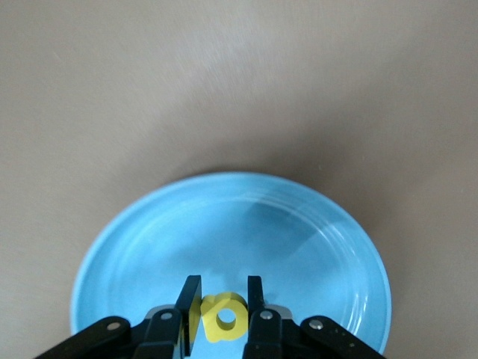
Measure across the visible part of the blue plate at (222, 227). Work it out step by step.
Physical size ≈ 17.5 cm
Edges: (91, 248), (383, 267)
Size in the image = √((383 − 91)² + (267 − 248)²) = 293 px
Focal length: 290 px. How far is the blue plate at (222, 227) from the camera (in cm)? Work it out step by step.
Depth = focal length × physical size / size in the image = 290 × 17.5 / 293 = 17.3 cm
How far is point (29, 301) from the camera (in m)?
0.20
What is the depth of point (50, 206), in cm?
18.3
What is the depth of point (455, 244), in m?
0.20
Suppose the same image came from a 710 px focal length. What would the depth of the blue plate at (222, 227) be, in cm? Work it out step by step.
Depth = focal length × physical size / size in the image = 710 × 17.5 / 293 = 42.4 cm
